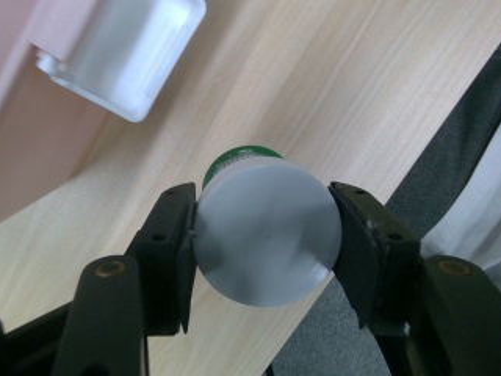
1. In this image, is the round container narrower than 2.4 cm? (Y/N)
N
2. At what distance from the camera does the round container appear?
8.9 cm, roughly.
